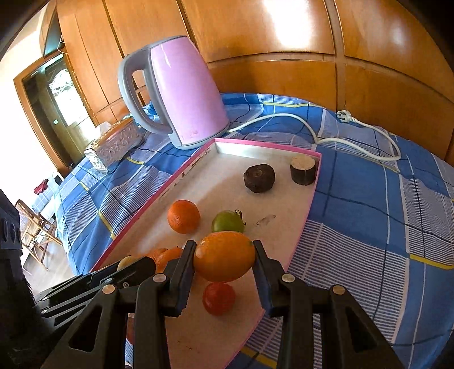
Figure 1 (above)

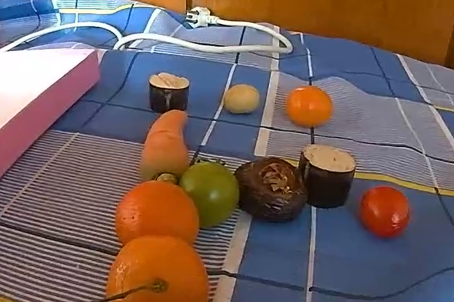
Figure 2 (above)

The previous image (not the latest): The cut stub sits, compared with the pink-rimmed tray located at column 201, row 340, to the right in the photo.
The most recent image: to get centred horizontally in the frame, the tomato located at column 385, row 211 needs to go left.
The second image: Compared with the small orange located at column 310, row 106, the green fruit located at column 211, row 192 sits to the left in the photo.
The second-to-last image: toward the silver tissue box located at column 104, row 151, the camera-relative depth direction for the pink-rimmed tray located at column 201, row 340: farther
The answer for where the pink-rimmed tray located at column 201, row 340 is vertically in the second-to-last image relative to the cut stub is down.
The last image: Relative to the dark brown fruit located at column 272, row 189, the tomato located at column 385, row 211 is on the right in the image.
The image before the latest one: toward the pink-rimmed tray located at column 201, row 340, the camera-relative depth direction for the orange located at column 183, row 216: closer
